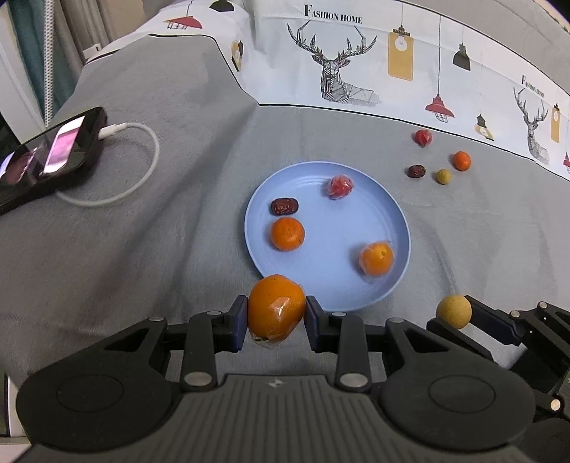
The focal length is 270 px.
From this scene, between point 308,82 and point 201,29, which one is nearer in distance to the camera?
point 201,29

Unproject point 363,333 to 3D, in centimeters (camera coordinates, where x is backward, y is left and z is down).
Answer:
(-8.6, -3.0, 3.4)

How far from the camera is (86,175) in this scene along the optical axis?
157 millimetres

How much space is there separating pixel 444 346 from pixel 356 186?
0.30 metres

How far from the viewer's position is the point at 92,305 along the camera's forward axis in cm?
13.2

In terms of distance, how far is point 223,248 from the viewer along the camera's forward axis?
29.6cm

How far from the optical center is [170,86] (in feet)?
0.77

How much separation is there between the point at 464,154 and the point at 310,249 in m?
0.36

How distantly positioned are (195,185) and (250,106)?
0.748 ft

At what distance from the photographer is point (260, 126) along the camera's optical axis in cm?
40.6

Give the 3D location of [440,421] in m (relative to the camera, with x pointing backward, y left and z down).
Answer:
(-0.039, -0.035, 0.040)

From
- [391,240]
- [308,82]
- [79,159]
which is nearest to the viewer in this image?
[79,159]

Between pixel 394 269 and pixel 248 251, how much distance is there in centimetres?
17.0

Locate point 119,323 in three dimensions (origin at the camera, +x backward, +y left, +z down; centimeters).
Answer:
(-14.6, 10.6, 5.7)

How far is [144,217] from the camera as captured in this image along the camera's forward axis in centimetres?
17.8

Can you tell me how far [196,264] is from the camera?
0.926ft

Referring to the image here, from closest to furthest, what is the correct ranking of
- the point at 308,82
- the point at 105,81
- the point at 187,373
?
the point at 187,373 < the point at 105,81 < the point at 308,82

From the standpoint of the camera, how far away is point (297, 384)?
0.194ft

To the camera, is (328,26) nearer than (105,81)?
No

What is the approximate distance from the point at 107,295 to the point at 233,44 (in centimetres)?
42.1

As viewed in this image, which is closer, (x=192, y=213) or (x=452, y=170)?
(x=192, y=213)

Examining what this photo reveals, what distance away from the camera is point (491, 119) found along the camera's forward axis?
18.05 inches

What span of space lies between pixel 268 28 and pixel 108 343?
0.58 metres
